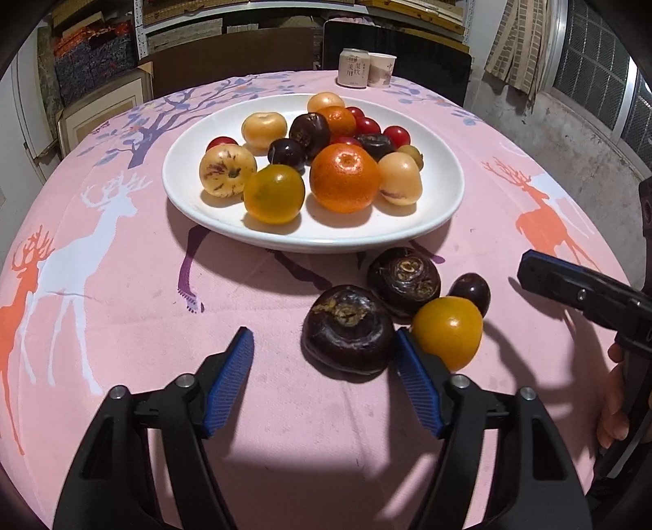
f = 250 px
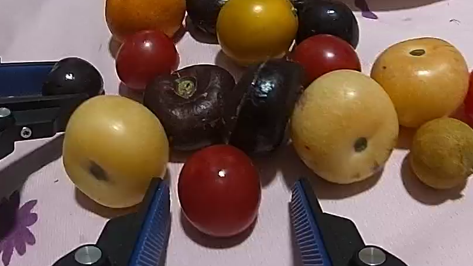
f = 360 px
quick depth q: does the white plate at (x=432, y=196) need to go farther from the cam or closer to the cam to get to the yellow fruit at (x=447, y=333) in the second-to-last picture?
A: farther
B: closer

B

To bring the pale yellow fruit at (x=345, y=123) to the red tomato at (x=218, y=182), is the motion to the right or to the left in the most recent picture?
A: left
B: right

A

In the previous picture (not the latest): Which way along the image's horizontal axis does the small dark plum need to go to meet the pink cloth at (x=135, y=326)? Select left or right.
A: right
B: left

B

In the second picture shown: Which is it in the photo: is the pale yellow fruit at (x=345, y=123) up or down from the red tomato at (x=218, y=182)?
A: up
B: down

A

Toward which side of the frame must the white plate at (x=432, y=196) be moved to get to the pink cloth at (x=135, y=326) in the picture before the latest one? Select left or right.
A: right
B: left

B

